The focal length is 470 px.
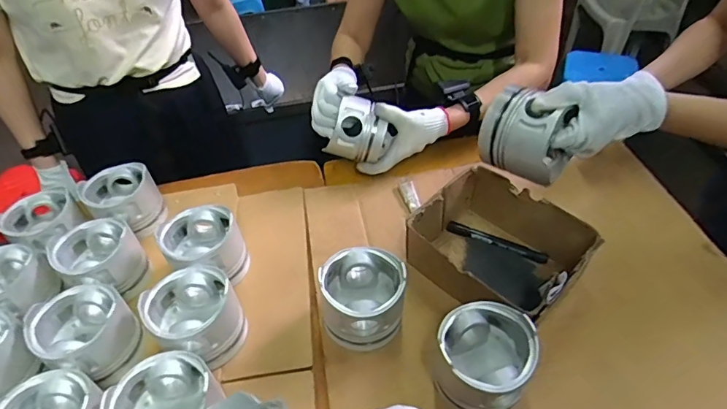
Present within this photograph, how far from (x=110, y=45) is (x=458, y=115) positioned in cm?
63.1

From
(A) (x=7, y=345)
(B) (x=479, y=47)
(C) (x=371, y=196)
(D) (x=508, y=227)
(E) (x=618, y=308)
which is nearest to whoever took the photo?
(A) (x=7, y=345)

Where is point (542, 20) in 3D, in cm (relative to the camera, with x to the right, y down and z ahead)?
(30.4, -31.1, 79.5)

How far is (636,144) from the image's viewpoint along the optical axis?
0.810 meters

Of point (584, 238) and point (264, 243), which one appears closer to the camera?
point (584, 238)

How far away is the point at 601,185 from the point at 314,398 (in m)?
0.538

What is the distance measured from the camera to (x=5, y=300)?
59.6 centimetres

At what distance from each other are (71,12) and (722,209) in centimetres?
113.2

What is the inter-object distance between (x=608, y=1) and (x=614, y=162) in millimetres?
1761

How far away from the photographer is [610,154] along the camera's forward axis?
0.771m

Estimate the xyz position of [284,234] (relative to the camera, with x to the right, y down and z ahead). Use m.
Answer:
(-0.124, 0.046, 0.731)

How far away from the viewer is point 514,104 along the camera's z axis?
0.537 metres

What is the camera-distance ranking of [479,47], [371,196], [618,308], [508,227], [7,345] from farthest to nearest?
[479,47] > [371,196] > [508,227] > [618,308] > [7,345]

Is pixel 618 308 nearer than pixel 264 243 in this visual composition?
Yes

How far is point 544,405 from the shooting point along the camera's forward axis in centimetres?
53.7

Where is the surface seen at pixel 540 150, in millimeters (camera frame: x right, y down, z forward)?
(194, -59, 513)

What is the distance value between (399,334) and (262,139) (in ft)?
3.144

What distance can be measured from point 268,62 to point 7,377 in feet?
5.312

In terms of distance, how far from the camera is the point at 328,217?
2.451 feet

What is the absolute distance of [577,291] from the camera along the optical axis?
0.620 m

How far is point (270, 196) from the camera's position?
0.790 metres

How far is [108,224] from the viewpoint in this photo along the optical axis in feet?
2.186

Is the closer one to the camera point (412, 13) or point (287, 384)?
point (287, 384)
